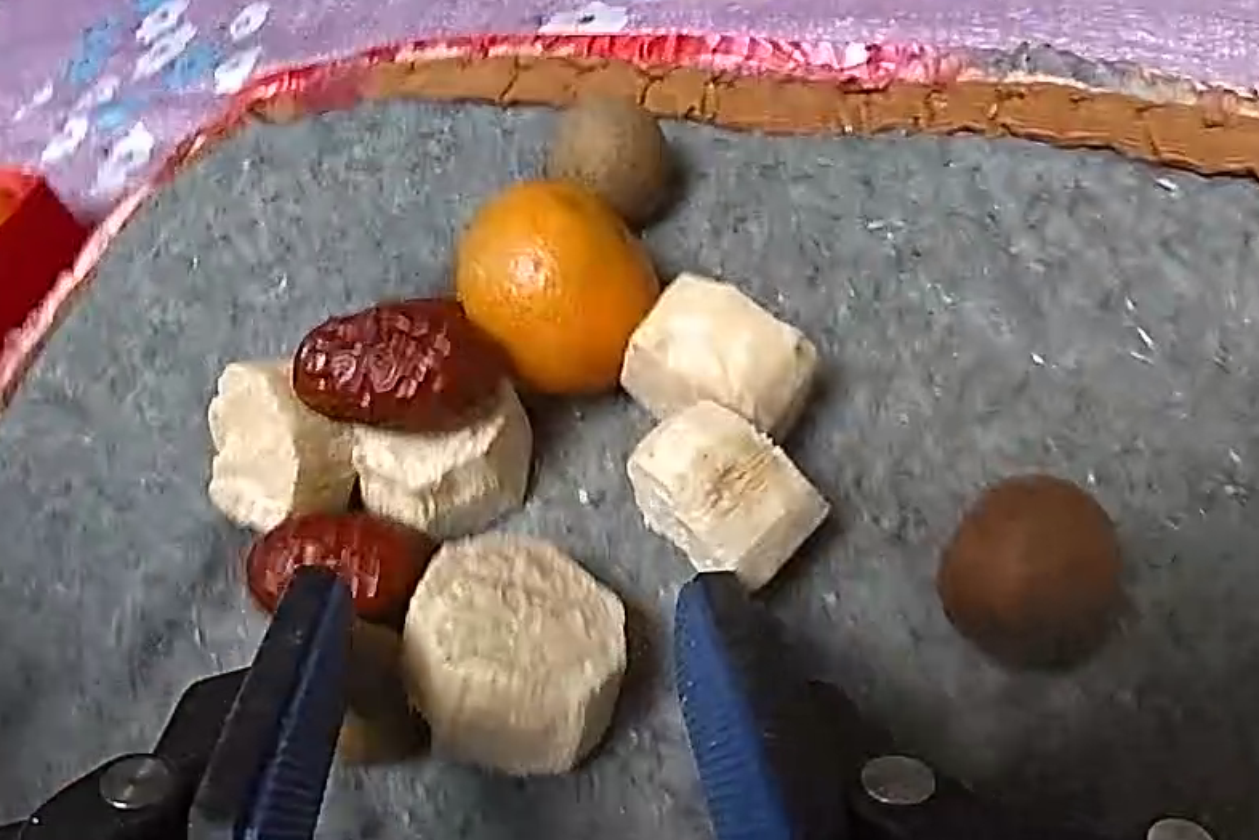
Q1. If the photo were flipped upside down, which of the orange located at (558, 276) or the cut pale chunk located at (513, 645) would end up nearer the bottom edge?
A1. the orange

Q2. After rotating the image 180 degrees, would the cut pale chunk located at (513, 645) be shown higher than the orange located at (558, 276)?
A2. yes

